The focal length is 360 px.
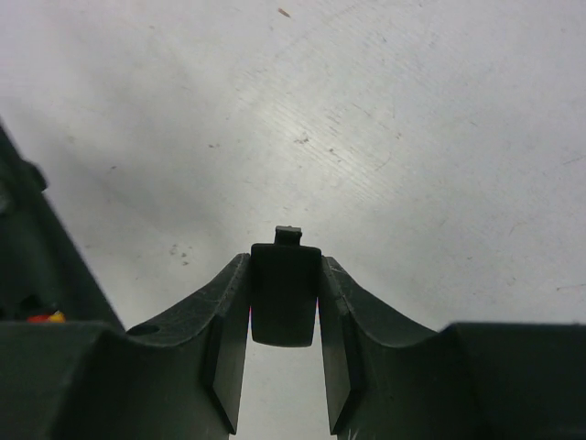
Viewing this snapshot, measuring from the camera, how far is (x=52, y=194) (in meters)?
0.347

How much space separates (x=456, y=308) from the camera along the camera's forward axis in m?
0.293

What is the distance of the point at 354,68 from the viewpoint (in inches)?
11.92

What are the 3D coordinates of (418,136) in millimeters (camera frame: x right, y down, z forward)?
(105, -68, 296)

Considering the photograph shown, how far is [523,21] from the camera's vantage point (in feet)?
0.928

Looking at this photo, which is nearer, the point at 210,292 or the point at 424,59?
the point at 210,292

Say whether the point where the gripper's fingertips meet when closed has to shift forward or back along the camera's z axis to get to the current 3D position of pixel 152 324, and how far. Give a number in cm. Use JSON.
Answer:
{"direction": "back", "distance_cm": 7.2}

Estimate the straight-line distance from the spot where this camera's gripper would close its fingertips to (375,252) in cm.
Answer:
17.0

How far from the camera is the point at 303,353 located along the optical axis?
31.1cm

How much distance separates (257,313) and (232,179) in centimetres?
18.9

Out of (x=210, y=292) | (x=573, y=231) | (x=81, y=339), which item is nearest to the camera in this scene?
(x=81, y=339)

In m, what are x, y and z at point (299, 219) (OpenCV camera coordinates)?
(0.008, 0.001, 0.311)

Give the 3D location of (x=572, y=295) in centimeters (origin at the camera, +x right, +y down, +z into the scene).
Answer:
(22.1, 6.0, 28.0)

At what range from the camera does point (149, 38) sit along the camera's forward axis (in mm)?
330

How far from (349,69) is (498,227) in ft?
0.586

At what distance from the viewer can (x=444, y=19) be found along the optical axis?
0.292m

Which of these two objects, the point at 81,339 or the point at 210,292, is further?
the point at 210,292

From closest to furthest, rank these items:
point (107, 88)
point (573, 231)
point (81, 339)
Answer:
point (81, 339) → point (573, 231) → point (107, 88)

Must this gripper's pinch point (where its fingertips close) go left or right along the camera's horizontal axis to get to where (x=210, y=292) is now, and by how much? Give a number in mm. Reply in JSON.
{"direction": "left", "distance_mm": 20}

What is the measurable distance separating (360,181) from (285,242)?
0.549 ft

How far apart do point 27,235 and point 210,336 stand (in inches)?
5.57

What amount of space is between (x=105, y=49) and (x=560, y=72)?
1.290 feet

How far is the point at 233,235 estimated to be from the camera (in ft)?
1.049

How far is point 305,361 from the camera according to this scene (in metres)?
0.311

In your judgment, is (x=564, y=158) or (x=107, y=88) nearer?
(x=564, y=158)

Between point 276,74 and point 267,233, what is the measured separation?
13.8 centimetres

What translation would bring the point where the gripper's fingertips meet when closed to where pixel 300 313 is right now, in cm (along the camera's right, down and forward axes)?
(0.7, 2.2, 0.4)
